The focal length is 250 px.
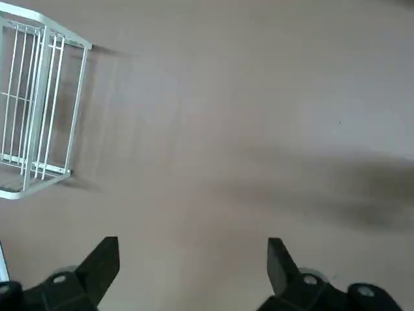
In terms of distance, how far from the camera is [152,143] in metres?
0.60

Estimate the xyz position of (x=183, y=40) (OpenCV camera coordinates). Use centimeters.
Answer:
(-5.1, -25.4, 56.4)

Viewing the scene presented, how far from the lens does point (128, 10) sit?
0.56 m

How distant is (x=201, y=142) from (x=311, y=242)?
372 millimetres

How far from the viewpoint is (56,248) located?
25.39 inches

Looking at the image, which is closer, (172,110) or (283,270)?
(283,270)

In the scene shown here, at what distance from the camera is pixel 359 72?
1.856 ft

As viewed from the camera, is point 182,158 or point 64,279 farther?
point 182,158

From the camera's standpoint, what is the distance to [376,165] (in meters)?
0.60

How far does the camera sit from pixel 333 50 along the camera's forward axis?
0.56 m

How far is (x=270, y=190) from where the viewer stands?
0.61 metres

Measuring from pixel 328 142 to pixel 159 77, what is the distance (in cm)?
42.1

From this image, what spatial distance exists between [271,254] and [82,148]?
586 mm

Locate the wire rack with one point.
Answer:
[34,107]

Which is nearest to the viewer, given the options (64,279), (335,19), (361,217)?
(64,279)

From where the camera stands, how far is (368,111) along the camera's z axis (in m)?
0.58

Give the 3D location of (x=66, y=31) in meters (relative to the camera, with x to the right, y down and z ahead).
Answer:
(-0.255, -0.226, 0.462)

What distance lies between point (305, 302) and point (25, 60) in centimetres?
71.4
